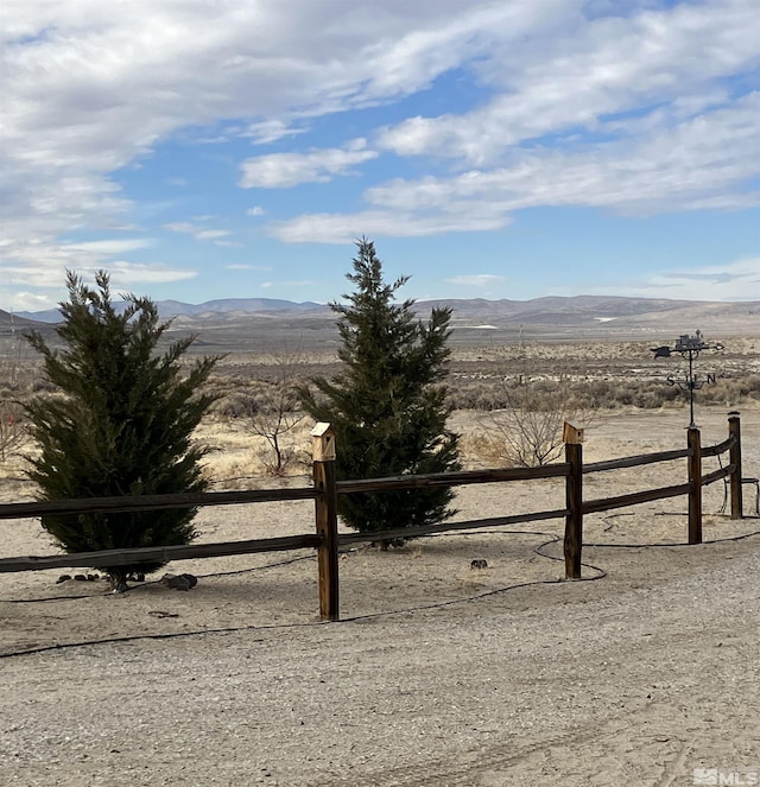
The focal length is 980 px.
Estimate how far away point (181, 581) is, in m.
9.359
